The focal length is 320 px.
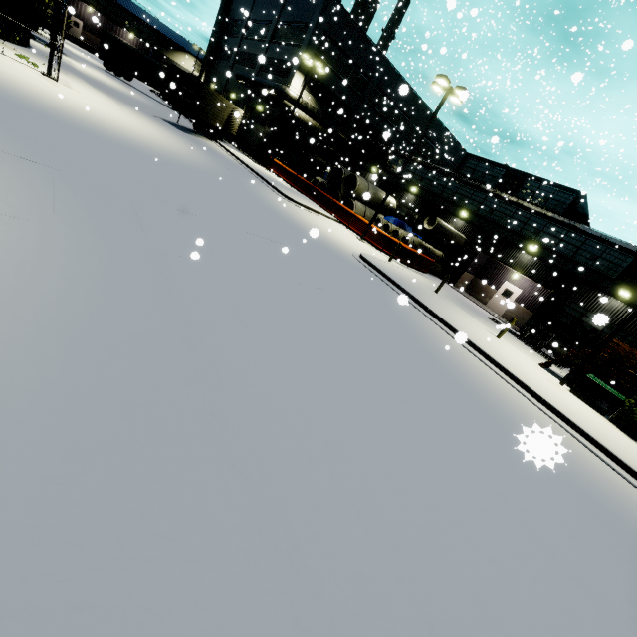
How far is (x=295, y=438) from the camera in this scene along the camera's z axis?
376 cm

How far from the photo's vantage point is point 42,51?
22.2 metres

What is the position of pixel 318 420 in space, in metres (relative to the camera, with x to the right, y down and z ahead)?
(-0.01, 1.36, 4.24)

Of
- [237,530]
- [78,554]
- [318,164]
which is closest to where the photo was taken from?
[78,554]

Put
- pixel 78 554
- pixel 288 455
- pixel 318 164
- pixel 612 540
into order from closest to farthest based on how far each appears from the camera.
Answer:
pixel 78 554
pixel 288 455
pixel 612 540
pixel 318 164

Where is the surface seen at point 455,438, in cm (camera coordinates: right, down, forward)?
(244, 214, 568)

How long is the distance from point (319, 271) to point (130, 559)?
913 cm

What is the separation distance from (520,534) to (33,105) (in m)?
16.5

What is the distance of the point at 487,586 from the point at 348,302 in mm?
6875

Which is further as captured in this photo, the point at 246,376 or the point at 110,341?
the point at 246,376

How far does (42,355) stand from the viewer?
3.04 meters

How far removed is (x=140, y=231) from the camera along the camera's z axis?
638 centimetres

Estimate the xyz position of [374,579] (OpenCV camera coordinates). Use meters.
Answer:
(0.50, 2.32, 2.82)

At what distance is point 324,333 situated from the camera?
261 inches

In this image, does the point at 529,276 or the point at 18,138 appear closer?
the point at 18,138

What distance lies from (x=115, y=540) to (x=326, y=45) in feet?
61.5

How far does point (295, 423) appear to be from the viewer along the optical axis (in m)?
3.97

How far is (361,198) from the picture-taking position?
26.8m

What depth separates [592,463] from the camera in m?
8.16

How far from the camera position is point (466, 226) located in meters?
26.4

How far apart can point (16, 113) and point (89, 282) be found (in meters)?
8.38

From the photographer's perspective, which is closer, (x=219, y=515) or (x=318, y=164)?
(x=219, y=515)

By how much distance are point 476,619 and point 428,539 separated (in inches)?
27.5
